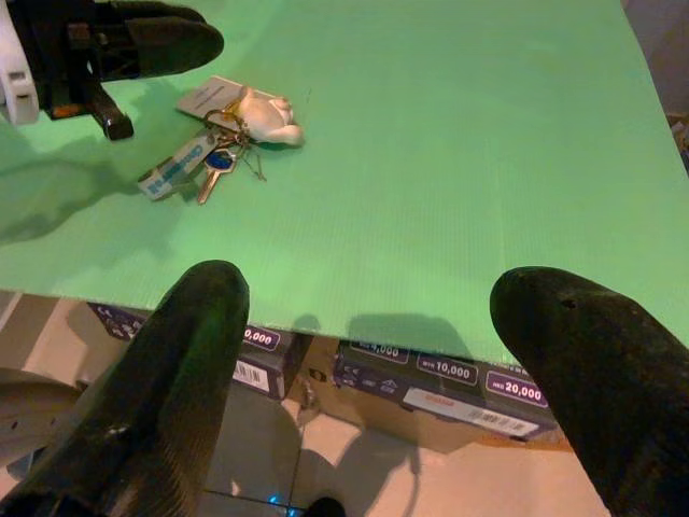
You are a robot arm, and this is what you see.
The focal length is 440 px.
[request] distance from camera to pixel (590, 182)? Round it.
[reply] 30 centimeters
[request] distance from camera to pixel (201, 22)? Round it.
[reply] 24 centimeters
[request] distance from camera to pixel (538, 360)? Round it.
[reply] 8 centimeters
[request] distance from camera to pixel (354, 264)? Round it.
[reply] 26 centimeters
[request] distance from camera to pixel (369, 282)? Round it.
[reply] 25 centimeters
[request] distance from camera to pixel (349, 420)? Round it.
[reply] 71 centimeters
